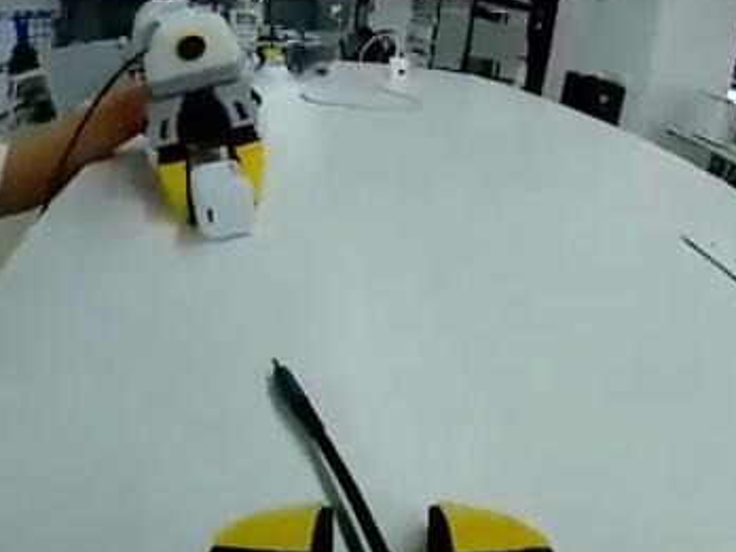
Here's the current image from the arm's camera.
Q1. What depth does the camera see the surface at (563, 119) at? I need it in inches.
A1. 37.6 in

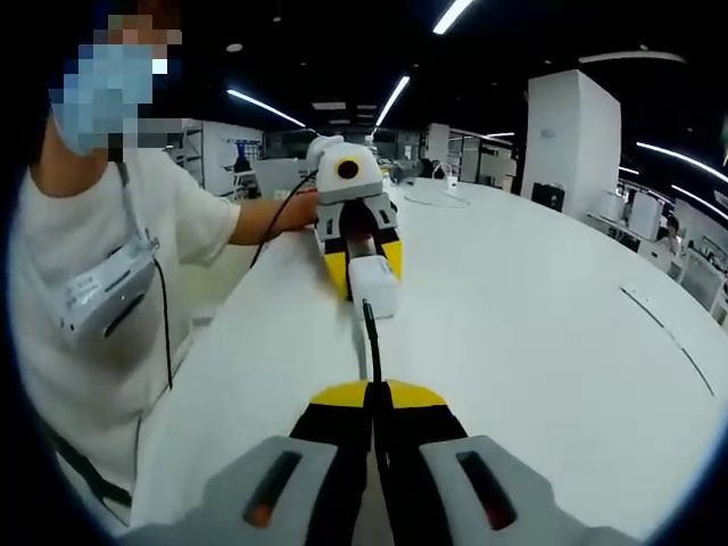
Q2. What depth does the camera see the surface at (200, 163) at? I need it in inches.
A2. 151.6 in

